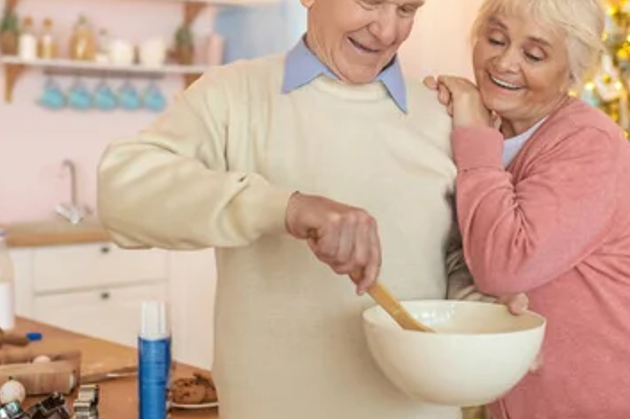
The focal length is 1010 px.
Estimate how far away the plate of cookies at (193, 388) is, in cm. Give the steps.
Edges: (168, 392), (216, 392)
Physical size ≈ 8.4 cm
Apparent size = 216 − 168 = 48 px
Distance from the camera = focal length × physical size / apparent size = 1010 × 8.4 / 48 = 176.8 cm
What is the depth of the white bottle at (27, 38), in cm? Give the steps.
Edges: (28, 16), (27, 60)
Physical size ≈ 18.2 cm
Apparent size = √((28 − 27)² + (60 − 16)²) = 44 px
Distance from the camera = focal length × physical size / apparent size = 1010 × 18.2 / 44 = 417.8 cm
